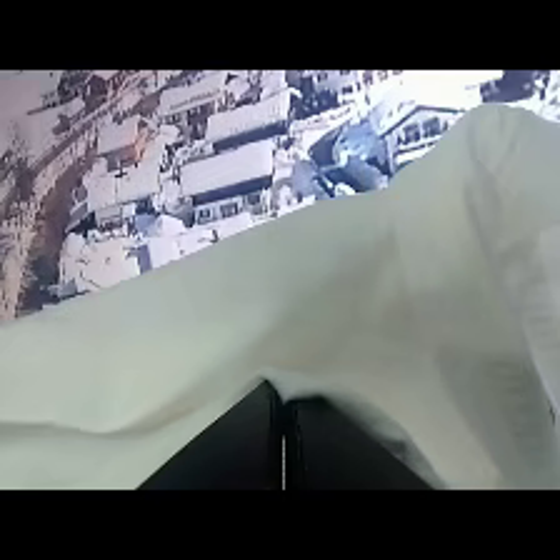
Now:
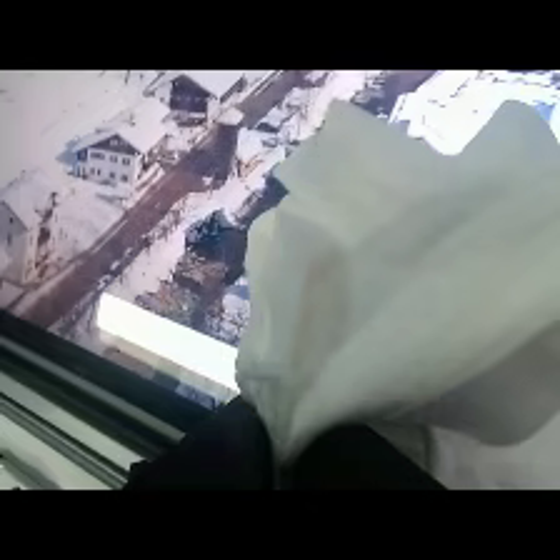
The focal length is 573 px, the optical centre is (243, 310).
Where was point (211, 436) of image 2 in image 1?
on the gripper
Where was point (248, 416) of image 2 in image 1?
on the gripper
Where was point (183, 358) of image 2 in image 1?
out of view
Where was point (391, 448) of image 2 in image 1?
on the gripper
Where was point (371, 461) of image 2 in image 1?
on the gripper
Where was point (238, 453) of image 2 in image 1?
on the gripper
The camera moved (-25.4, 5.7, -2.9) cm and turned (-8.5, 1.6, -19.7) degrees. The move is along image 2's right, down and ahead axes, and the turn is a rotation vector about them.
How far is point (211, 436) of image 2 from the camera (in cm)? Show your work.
Same point in image 1: it moves with the camera, so can't triangulate
Estimated depth: about 12.3 cm
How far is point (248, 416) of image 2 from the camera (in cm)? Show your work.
Same point in image 1: it moves with the camera, so can't triangulate
Estimated depth: about 13.3 cm
